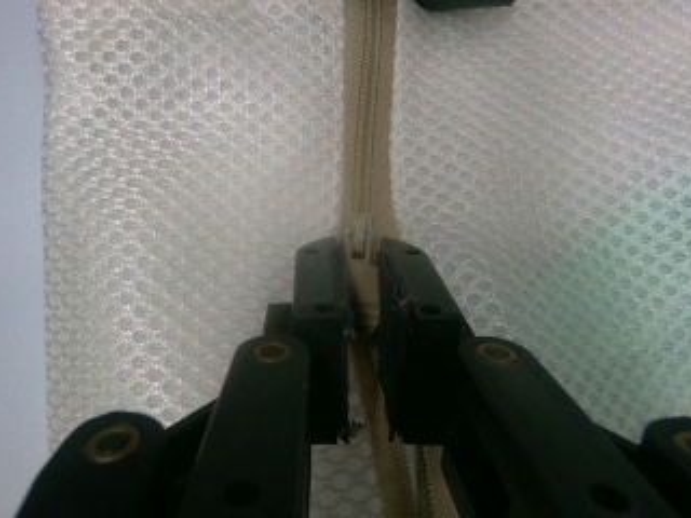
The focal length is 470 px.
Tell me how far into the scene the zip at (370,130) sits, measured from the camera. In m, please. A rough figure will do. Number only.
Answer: 0.10
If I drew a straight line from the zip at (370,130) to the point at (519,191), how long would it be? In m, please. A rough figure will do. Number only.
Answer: 0.04
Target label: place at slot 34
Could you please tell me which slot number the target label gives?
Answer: The target label gives slot 34.
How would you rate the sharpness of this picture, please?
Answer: Slightly soft and grainy.
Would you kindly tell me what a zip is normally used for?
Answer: A zip is normally used to open and close things such as bags or clothing.
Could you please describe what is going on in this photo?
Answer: A black two-jawed gripper is closed around the pull of a beige zip. The zip runs through a white mesh fabric with a honeycomb-like texture, and something pale green shows on the right side. A plain pale surface is visible along the left edge.
